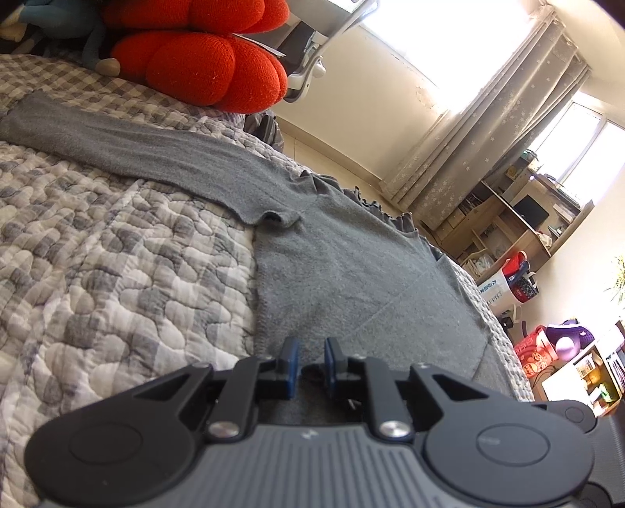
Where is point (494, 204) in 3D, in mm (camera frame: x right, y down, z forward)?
(1627, -613, 2123)

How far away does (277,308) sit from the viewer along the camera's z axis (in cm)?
18.2

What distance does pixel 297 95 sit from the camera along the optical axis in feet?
3.346

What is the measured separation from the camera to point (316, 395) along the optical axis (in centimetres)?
14.2

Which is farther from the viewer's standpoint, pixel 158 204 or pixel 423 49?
pixel 423 49

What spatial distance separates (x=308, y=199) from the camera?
0.323 metres

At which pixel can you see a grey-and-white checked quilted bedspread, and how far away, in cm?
(116,234), 14.6 cm

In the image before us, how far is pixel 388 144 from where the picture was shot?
217.2 cm

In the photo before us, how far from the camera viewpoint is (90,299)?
11.0 cm

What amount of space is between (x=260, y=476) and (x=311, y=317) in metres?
0.146

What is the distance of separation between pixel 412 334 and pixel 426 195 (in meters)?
2.272

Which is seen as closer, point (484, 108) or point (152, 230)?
point (152, 230)

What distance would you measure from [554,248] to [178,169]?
2.344 m

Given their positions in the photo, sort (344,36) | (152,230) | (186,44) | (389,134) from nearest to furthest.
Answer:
(152,230)
(186,44)
(344,36)
(389,134)

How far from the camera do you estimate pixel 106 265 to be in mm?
127

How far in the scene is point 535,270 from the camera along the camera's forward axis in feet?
5.511

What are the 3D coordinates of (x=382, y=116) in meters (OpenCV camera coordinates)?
(0.584, -1.257, 2.016)

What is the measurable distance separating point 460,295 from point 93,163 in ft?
1.566
